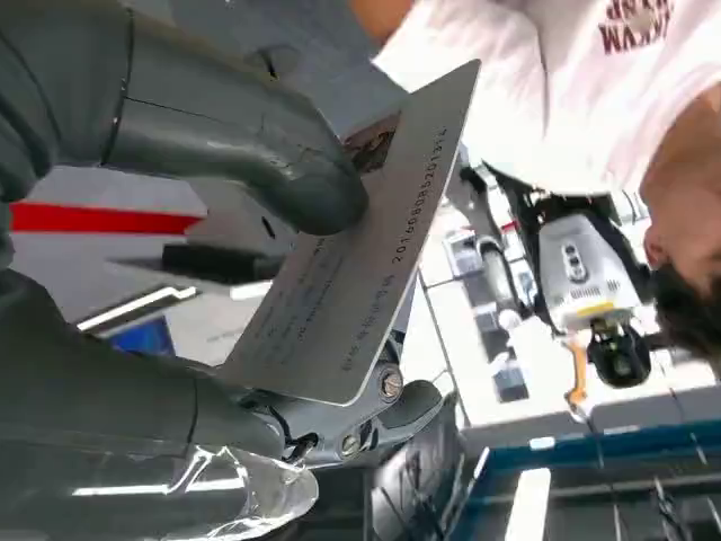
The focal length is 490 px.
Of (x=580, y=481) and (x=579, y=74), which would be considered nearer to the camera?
(x=579, y=74)

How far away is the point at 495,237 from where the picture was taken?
6.223 feet

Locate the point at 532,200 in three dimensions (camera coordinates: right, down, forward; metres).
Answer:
(0.661, -0.272, 1.906)

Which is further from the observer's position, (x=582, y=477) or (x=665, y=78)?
(x=582, y=477)

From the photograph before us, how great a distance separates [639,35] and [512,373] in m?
3.926

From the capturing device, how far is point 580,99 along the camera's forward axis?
63.7cm

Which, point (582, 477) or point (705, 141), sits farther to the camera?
point (582, 477)

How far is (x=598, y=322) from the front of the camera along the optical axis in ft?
5.510

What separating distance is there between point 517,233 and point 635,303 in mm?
492

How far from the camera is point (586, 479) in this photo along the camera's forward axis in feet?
11.759

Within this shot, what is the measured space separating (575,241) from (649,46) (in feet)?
3.669

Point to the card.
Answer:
(362, 241)

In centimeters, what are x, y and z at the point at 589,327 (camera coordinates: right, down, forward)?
(78.7, 19.6, 170.0)

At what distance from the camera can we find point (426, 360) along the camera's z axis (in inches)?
178.47

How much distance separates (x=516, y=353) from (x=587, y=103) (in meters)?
3.876

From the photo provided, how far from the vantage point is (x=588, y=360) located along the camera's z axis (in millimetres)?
1782

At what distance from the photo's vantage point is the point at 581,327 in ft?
5.598

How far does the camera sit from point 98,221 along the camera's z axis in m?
0.854
